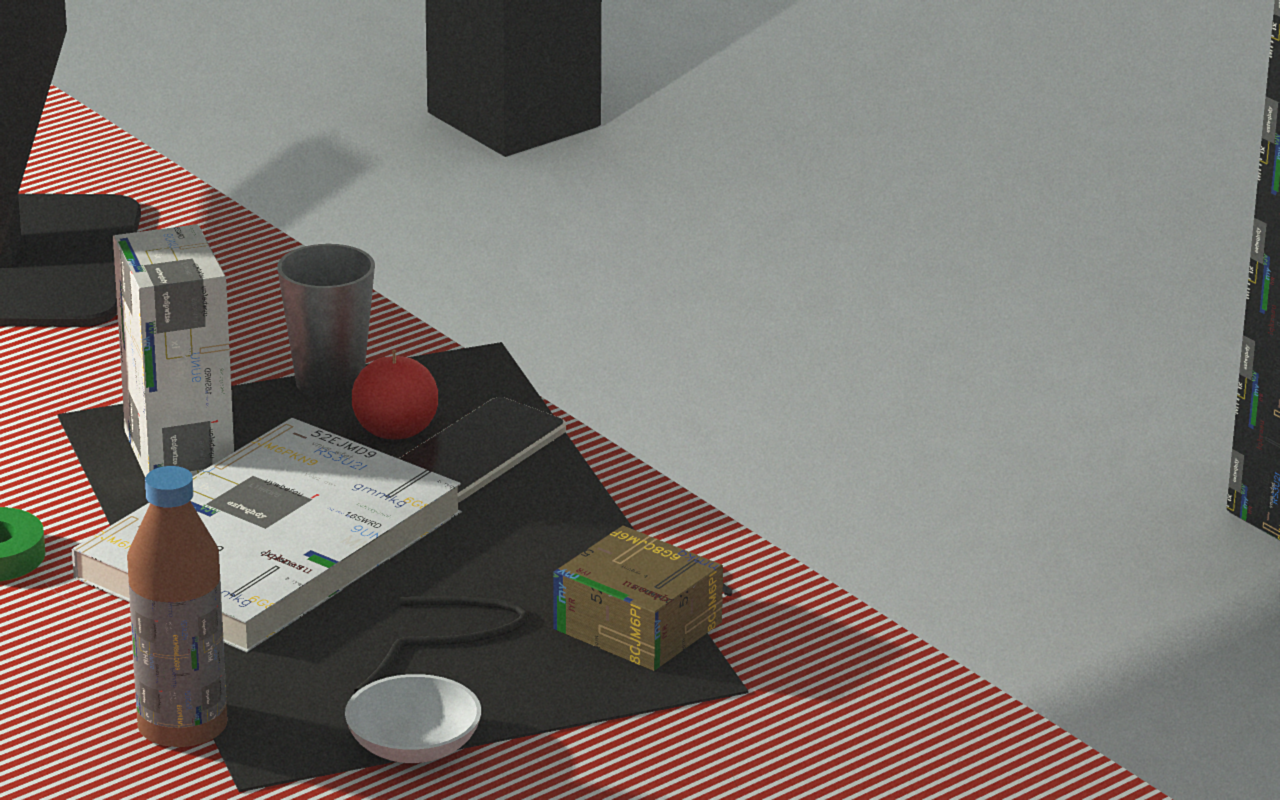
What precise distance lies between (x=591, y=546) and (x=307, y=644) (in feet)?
0.672

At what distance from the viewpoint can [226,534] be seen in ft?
9.027

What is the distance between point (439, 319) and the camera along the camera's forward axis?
501.2cm

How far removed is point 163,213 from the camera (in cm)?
325.2

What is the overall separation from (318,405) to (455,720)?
45.3cm

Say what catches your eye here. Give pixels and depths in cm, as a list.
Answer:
- box (173,348): 280.6 cm

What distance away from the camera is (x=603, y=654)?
266.6 cm

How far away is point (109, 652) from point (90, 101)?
300.4 centimetres

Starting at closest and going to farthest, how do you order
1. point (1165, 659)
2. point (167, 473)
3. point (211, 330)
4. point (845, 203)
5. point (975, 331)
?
point (167, 473)
point (211, 330)
point (1165, 659)
point (975, 331)
point (845, 203)

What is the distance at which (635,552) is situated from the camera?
105.95 inches

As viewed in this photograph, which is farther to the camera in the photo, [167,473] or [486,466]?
[486,466]

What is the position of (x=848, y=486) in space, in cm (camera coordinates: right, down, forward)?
(24.6, 10.2, 465.3)

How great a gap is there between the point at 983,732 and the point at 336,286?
63.4 cm

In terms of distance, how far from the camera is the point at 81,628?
105.99 inches

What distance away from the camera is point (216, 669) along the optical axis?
2.552 metres

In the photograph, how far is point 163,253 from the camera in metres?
2.822

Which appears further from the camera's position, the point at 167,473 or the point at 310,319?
the point at 310,319

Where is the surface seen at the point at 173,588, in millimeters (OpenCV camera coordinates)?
(-297, 120, 2505)
